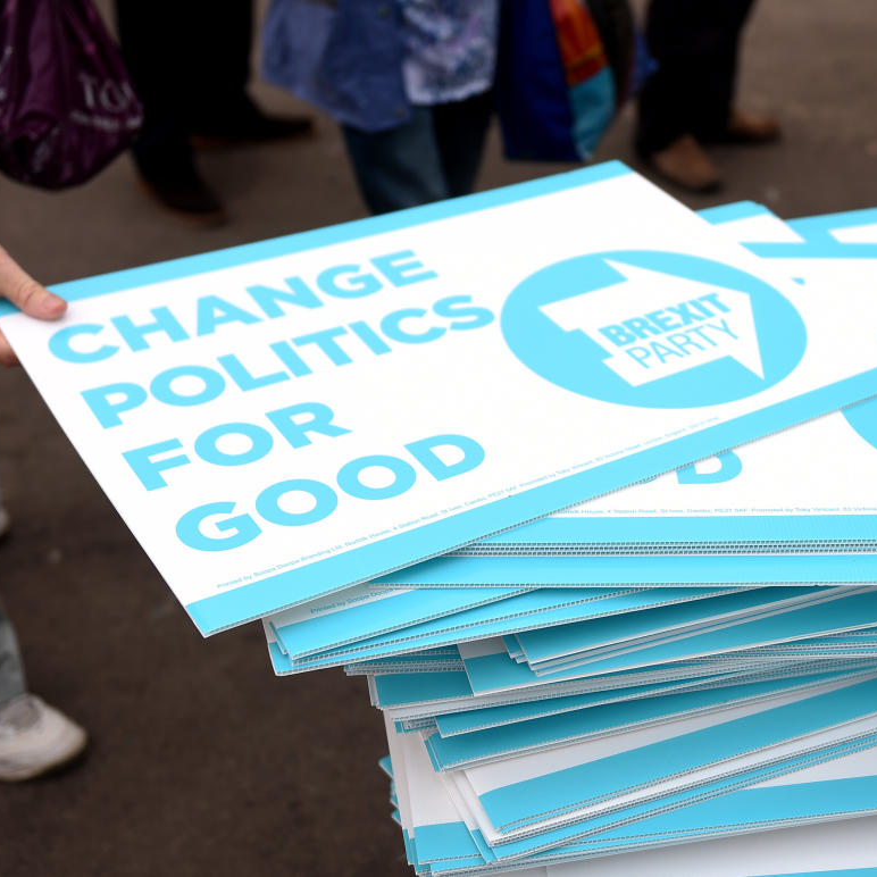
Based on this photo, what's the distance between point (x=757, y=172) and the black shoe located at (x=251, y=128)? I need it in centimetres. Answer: 95.2 cm
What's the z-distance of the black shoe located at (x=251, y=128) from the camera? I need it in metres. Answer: 3.099 m
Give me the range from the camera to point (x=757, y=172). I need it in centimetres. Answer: 297.6 cm
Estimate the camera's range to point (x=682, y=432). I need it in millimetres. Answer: 1089 mm
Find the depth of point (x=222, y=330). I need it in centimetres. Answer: 117.7 cm
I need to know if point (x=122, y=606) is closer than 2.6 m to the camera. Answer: Yes
